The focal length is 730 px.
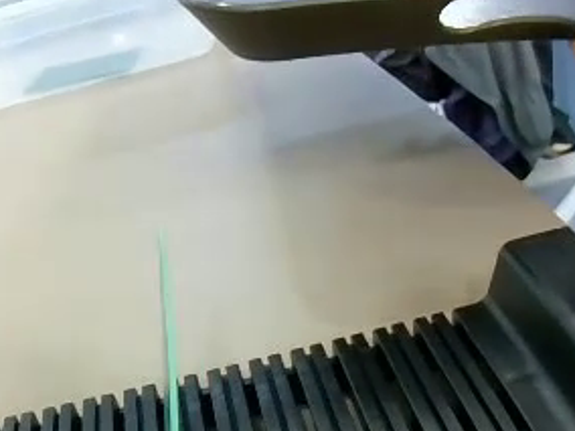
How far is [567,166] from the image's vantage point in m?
2.313

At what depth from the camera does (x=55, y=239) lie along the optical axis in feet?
1.388

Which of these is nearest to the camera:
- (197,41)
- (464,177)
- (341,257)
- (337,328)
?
(337,328)

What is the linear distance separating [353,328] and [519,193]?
14.2 centimetres

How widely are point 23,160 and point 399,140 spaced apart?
0.960 feet

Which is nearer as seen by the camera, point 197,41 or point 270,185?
point 270,185

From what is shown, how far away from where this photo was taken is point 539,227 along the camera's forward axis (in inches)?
13.89

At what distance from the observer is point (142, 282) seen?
363 millimetres

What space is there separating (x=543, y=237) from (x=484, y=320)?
3.7cm

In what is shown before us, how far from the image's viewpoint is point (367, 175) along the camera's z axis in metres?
0.431

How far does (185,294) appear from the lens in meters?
0.347

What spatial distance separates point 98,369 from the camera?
304 mm

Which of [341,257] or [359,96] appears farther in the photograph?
[359,96]

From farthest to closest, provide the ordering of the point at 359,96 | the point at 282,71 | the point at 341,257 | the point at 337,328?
the point at 282,71 → the point at 359,96 → the point at 341,257 → the point at 337,328

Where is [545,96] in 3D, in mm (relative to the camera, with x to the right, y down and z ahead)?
(759, -359, 2050)

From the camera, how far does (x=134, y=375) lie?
297 mm

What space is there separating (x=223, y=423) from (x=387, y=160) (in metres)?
0.246

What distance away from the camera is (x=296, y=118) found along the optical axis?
0.531 m

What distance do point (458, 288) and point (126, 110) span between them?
38.6 centimetres

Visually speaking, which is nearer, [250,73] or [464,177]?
[464,177]

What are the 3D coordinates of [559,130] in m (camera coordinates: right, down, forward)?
(0.859, -0.281, 2.201)

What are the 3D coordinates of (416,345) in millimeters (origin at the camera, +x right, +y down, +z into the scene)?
(47, 45, 257)

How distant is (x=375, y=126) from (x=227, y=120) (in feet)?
0.383
